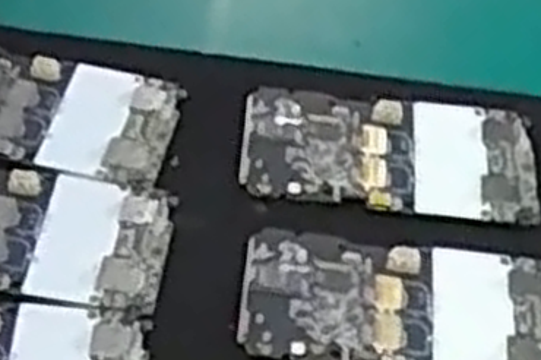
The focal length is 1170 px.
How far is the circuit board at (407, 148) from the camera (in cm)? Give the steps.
Edges: (241, 142), (536, 172)
Physical size ≈ 13.5 cm
Apparent size = √((536 - 241)² + (172 - 142)²) = 297 px
Depth = focal length × physical size / apparent size = 1170 × 13.5 / 297 = 53.2 cm
